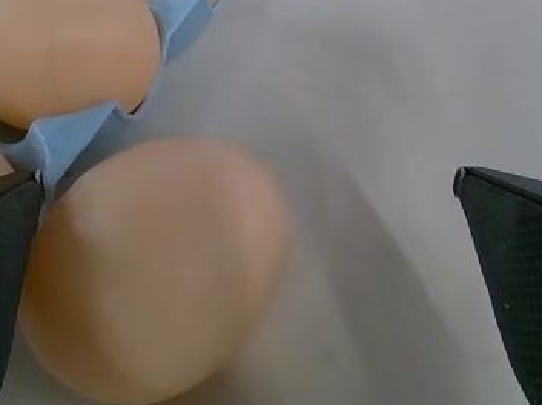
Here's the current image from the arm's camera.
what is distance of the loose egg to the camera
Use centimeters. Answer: 9.1 centimeters
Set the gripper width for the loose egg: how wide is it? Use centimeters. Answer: 3.9 centimeters
